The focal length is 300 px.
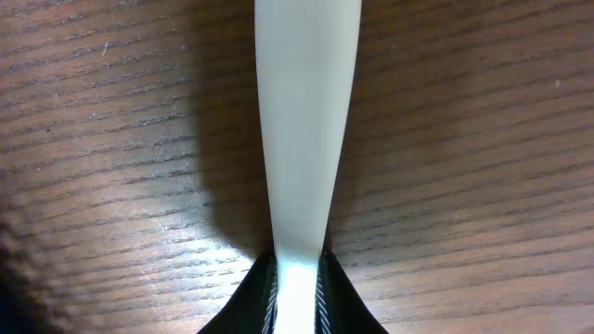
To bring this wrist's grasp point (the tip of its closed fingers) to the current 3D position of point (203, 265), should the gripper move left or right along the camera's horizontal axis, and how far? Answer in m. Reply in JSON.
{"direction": "left", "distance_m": 0.029}

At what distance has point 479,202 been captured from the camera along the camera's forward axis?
0.286 ft

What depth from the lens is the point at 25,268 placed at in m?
0.10

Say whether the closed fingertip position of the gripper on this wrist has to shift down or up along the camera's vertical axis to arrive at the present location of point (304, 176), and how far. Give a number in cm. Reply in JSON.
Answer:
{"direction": "up", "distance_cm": 3.2}

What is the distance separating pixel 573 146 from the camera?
0.08 metres

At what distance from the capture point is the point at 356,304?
0.07 m

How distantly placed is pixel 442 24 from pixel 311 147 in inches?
1.65

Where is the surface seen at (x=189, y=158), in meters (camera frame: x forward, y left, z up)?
(0.083, 0.029, 0.002)

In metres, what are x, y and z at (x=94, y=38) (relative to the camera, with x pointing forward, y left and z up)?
(0.071, 0.048, 0.030)

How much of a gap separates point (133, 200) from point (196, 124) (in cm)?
3.2

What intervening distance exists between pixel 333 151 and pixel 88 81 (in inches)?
2.55

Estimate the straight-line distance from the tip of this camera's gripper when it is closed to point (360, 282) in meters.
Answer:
0.02

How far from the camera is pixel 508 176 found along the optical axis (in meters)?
0.08

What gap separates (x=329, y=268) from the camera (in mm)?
83

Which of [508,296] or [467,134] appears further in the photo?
[508,296]

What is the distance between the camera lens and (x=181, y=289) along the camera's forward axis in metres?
0.10

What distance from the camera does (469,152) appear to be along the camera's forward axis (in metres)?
0.08

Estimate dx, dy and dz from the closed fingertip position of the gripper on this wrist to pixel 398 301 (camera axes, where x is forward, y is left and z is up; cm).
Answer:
(0.8, -3.6, -1.2)

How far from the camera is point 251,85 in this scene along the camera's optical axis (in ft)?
0.25

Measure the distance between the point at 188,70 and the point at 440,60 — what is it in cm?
6.1

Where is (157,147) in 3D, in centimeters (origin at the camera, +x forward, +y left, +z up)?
(8.2, 3.7, 0.5)

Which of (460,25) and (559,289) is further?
(559,289)

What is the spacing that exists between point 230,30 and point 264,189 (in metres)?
0.04
